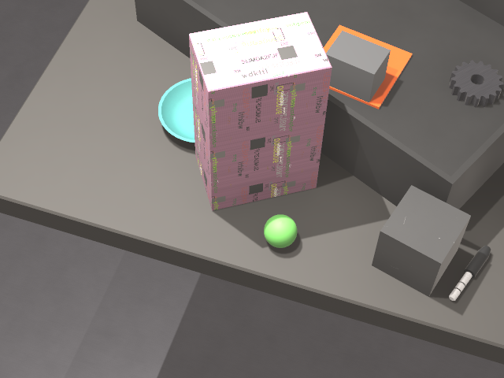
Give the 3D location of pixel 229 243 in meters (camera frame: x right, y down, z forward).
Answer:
(-0.019, 0.047, 0.773)

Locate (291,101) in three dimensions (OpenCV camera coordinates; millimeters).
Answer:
(31, -68, 699)

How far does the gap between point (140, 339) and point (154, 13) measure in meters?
0.953

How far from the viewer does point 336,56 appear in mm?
841

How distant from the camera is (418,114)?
2.812ft

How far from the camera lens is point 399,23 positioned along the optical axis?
0.928m

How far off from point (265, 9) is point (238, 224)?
268 mm

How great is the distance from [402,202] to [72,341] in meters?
1.119

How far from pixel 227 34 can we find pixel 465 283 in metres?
0.284

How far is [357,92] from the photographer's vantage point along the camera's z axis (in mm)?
858

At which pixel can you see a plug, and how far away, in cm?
(471, 271), 75.0 cm

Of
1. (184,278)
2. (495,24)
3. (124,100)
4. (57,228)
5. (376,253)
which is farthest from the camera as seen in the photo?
(184,278)

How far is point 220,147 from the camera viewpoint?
72.2 cm

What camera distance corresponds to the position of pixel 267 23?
0.704 m

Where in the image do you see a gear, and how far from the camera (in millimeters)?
(472, 90), 859 millimeters

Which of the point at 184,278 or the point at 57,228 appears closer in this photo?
the point at 57,228

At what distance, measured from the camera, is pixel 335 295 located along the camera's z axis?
0.747 meters

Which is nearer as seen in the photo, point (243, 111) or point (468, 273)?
point (243, 111)

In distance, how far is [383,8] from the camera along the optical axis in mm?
940
